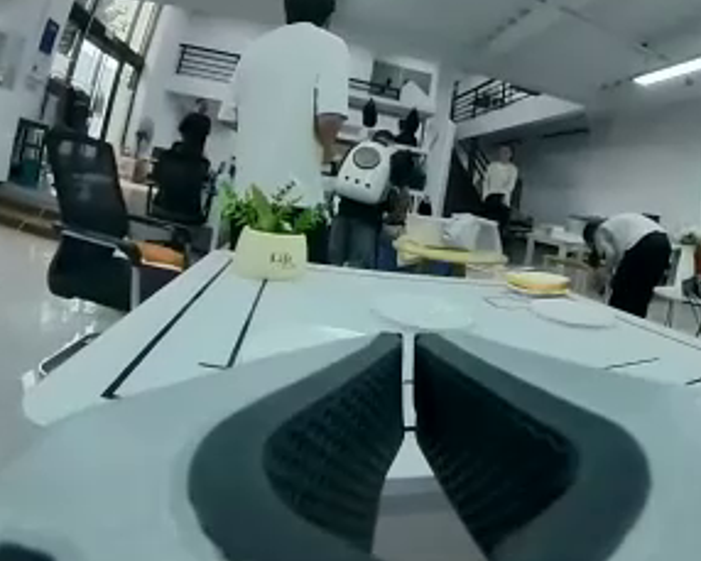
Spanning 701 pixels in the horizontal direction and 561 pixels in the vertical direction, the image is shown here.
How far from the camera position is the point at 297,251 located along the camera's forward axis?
662 millimetres

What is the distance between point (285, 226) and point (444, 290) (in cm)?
33.9

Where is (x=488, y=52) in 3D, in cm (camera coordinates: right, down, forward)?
(157.7, -254.9, 346.0)

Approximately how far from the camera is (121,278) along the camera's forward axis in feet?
4.773

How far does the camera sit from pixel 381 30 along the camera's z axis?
3550 millimetres

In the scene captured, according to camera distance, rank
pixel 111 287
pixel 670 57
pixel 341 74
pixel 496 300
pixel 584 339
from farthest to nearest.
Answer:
1. pixel 670 57
2. pixel 111 287
3. pixel 341 74
4. pixel 496 300
5. pixel 584 339

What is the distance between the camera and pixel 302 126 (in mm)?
1148

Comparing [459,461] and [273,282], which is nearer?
[459,461]

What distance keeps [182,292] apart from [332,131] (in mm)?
843

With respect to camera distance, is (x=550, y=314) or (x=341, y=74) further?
(x=341, y=74)

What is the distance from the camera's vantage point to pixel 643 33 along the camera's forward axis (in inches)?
90.58

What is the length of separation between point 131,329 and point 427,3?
12.347 feet

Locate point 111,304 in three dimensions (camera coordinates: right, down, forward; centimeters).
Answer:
(-87.3, 13.5, 132.4)

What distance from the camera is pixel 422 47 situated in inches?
141.54

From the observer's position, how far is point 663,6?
5.967 ft

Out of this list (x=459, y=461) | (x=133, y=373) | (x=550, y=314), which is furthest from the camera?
(x=550, y=314)

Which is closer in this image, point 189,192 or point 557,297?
point 557,297

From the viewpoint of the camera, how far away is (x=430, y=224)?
6.125 ft

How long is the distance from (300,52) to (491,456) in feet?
4.215

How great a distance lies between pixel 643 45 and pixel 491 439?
445.5 centimetres

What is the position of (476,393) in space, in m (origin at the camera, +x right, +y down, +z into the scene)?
(0.030, 0.029, 0.090)

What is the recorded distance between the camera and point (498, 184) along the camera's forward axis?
415.7 cm

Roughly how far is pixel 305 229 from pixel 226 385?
603 mm
